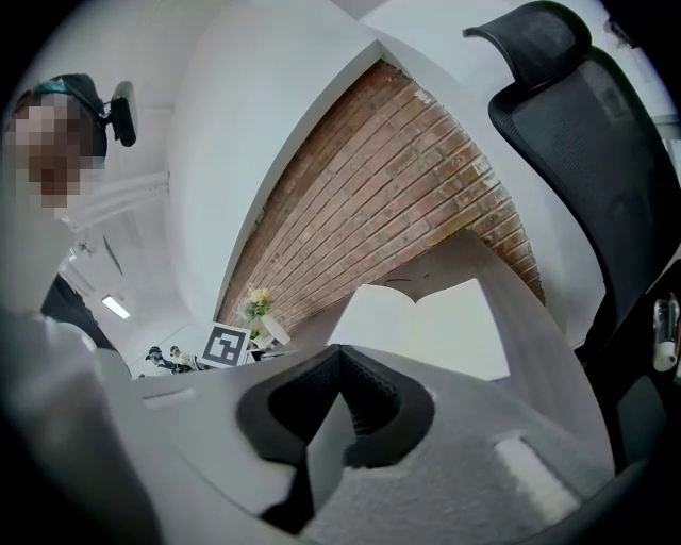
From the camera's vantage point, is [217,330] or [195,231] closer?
[217,330]

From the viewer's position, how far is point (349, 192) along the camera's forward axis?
0.62 metres

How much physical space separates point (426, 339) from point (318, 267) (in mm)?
677

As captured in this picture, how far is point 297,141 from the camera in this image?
0.53m

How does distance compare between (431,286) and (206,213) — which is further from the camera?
(206,213)

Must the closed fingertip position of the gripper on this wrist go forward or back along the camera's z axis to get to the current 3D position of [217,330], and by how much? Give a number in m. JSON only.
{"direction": "forward", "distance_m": 0.084}

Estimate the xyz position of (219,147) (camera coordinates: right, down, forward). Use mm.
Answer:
(-670, -666, 635)

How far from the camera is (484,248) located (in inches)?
12.53

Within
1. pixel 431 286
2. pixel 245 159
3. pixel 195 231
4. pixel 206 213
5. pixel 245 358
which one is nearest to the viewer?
pixel 245 358

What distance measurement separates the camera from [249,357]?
0.19 metres

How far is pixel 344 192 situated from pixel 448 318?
581 millimetres

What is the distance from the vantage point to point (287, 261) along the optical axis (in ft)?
3.10

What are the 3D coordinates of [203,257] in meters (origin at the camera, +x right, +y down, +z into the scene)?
(-1.295, -0.103, 1.245)

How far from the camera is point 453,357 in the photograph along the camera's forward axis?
0.603 feet

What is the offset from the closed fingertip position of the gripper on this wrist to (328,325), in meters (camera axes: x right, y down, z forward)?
(-0.049, 0.194, 0.565)

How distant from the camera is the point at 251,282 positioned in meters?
1.26

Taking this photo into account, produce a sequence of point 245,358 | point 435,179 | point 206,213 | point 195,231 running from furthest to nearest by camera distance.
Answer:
point 195,231 → point 206,213 → point 435,179 → point 245,358

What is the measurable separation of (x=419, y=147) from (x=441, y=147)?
73 millimetres

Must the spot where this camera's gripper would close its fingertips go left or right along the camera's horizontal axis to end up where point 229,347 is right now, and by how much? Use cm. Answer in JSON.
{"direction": "left", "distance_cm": 14.8}

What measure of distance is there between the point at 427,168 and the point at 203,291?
247.6cm

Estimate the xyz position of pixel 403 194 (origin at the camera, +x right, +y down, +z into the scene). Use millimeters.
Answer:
(228, -270, 538)

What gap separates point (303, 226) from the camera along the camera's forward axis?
0.79 m

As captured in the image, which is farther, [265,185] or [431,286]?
[265,185]

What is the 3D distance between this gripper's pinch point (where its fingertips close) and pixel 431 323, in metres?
0.25

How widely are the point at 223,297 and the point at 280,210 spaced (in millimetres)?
1532

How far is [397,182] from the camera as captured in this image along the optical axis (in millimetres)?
529

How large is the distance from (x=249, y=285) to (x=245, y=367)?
1450 millimetres
